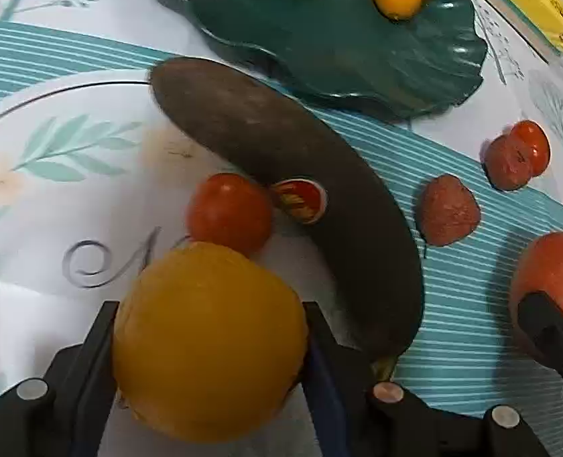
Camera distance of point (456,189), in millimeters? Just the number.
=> 170
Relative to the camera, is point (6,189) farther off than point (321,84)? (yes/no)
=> no
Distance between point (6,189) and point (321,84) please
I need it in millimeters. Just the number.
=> 128
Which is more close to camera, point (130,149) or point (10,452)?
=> point (10,452)
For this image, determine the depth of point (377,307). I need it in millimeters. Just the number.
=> 141
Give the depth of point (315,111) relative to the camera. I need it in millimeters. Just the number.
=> 184
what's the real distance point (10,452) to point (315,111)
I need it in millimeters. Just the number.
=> 173
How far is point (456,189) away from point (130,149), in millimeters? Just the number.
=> 137
